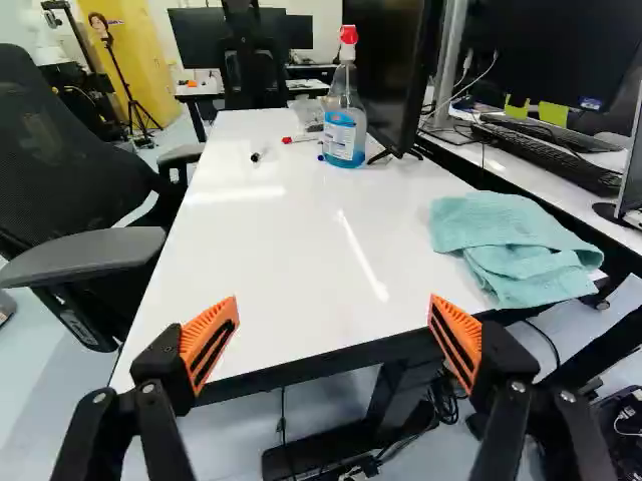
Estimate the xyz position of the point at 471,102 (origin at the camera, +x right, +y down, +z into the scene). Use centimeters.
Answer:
(67.9, -70.8, 113.4)

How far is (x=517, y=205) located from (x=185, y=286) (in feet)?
1.581

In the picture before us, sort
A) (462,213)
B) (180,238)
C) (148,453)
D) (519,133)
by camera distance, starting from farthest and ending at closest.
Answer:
(519,133), (462,213), (180,238), (148,453)

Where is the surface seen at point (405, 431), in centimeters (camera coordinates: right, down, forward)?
(24.7, 59.1, 77.6)

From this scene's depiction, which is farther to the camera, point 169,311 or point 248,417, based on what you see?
point 248,417

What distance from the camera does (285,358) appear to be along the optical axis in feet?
0.728

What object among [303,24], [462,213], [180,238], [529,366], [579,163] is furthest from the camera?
[303,24]

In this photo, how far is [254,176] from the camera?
1.748 ft

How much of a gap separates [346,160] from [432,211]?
0.268 meters

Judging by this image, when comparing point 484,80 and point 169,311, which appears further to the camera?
point 484,80

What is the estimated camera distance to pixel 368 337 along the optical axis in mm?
243

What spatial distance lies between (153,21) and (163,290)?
5898mm

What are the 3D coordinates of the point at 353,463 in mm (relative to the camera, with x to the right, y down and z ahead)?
(72, 651, 723)

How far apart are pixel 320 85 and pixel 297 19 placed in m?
1.877

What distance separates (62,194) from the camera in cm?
45.9

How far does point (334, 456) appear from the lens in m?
0.729

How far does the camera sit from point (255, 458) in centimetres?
75.8

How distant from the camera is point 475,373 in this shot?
118 mm

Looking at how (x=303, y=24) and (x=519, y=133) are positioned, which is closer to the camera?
(x=519, y=133)

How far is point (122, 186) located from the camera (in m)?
0.609

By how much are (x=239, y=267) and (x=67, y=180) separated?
486 millimetres

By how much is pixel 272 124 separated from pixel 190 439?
1.124 m

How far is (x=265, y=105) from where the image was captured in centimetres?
146.0
